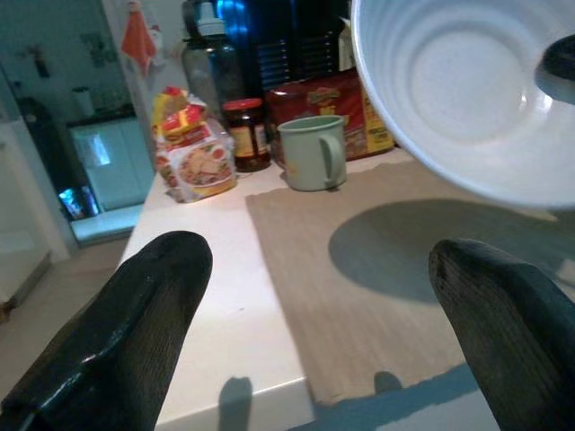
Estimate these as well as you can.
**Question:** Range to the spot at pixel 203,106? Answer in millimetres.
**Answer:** Estimated at 496 mm.

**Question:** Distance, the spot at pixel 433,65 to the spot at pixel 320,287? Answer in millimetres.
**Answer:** About 167 mm, straight-line.

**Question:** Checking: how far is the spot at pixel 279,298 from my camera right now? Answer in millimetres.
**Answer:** Looks like 270 mm.

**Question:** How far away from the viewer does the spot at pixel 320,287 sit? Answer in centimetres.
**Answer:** 27 cm.

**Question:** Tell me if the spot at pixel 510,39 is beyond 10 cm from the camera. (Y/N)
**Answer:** Y

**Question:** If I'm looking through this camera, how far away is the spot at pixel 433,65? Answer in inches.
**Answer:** Maybe 9 in.

